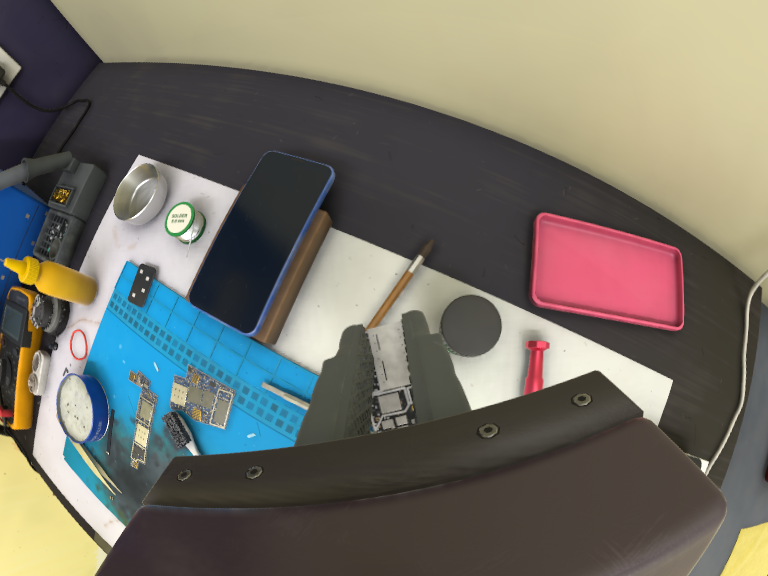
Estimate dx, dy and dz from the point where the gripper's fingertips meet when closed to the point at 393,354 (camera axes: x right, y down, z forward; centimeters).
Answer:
(0.3, 0.9, 0.2)

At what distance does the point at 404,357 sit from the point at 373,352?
1.7 centimetres

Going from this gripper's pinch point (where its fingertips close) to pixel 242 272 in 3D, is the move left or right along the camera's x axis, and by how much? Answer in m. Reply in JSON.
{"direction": "left", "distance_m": 0.107}

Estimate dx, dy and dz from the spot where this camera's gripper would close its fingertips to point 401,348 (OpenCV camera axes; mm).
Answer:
(8, 6, 2)

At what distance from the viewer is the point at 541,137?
11.14 inches

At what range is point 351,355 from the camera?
0.145 metres

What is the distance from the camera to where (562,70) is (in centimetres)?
20.3

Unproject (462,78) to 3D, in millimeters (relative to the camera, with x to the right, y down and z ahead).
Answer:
(68, -181, 262)

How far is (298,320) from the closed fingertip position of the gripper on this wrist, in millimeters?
107

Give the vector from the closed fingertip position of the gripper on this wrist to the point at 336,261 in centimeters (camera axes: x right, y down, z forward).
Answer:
(-3.9, -4.8, 9.2)

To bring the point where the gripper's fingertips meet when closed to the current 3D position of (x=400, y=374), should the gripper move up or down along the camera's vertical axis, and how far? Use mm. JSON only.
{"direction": "down", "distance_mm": 19}

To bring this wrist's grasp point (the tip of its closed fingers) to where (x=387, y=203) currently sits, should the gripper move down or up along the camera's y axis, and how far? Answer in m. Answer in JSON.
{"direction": "up", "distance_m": 0.097}

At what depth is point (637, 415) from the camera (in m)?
0.051

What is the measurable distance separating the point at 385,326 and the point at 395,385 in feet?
0.106

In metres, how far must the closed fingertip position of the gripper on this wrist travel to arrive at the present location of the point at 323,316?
0.095

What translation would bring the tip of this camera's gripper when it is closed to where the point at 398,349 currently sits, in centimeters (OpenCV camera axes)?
(0.6, 0.6, 0.2)

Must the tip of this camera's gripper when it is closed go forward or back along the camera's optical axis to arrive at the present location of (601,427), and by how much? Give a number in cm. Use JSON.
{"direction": "back", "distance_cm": 13.2}

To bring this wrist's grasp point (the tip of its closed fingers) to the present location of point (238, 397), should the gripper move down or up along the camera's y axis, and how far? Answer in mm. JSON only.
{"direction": "down", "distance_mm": 60}

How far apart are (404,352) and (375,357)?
0.016 meters

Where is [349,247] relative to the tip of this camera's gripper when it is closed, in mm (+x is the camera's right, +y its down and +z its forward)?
(-29, -59, 94)
